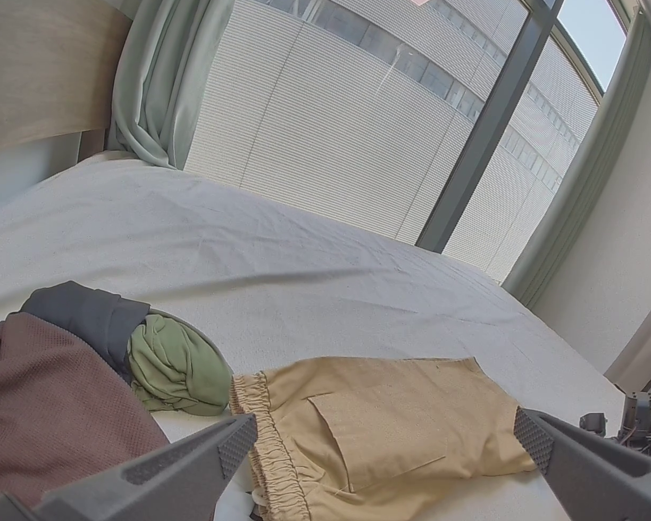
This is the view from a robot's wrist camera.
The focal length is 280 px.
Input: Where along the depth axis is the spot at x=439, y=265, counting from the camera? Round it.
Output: 1.2 metres.
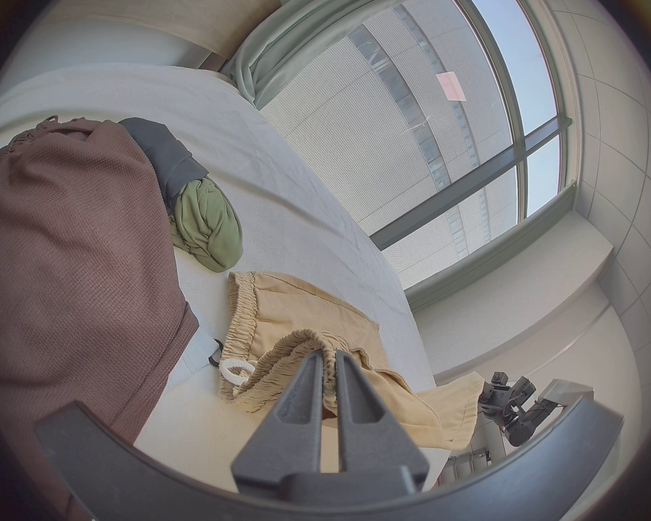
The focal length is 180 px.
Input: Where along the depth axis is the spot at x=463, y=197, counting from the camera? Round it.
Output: 1.2 metres.
